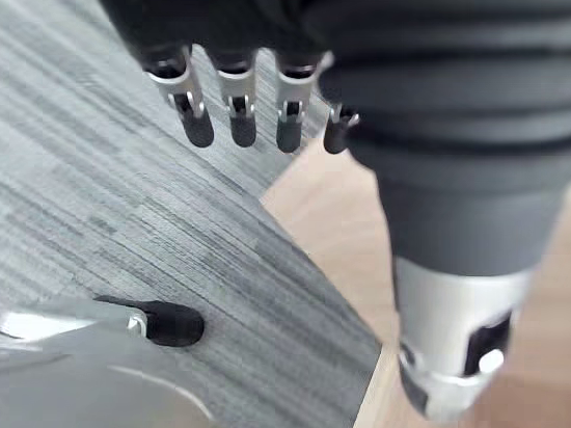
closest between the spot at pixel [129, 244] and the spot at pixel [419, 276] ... the spot at pixel [419, 276]
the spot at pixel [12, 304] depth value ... 455 mm
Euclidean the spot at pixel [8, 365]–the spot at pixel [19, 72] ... 608 mm
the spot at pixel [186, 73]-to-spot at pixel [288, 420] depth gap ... 463 mm
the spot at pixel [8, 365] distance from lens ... 132 mm
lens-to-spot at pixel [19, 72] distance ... 533 mm
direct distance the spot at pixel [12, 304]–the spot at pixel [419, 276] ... 593 mm
